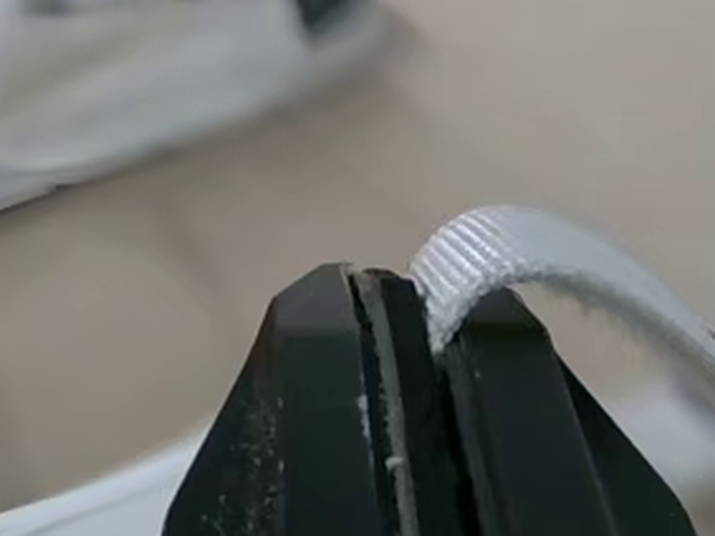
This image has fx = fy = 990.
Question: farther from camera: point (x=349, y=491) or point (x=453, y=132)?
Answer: Point (x=453, y=132)

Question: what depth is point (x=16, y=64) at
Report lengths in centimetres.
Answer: 25.3 cm

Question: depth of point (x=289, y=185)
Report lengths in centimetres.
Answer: 28.5 cm

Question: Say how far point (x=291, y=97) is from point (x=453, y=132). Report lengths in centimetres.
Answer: 5.5 cm

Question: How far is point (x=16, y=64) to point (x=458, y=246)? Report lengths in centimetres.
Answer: 20.1 cm

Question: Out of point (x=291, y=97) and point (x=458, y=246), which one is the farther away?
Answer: Point (x=291, y=97)

